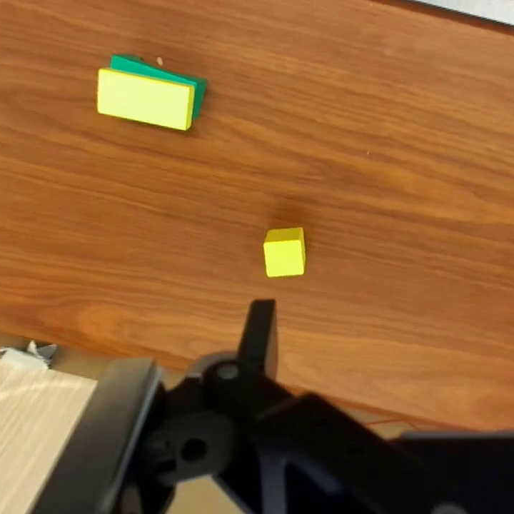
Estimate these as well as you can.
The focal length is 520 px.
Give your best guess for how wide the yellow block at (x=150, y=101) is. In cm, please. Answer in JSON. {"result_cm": 2.8}
